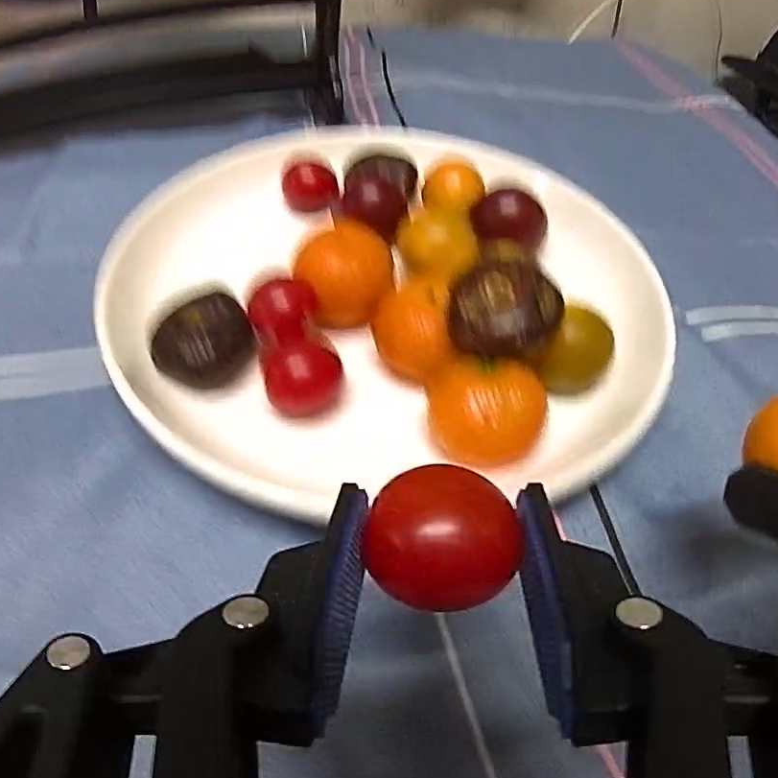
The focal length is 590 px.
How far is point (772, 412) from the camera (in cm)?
14.2
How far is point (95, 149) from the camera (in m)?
0.360
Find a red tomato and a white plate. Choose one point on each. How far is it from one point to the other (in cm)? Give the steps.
Red tomato: pixel (439, 532), depth ≈ 10.5 cm
White plate: pixel (216, 225), depth ≈ 29.1 cm
Offset in the image plane ≈ 15.6 cm
Depth offset = 29.1 - 10.5 = 18.6 cm
Distance = sqrt(offset in the image plane^2 + depth offset^2) = sqrt(15.6^2 + 18.6^2) = 24.3 cm
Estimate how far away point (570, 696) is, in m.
0.066
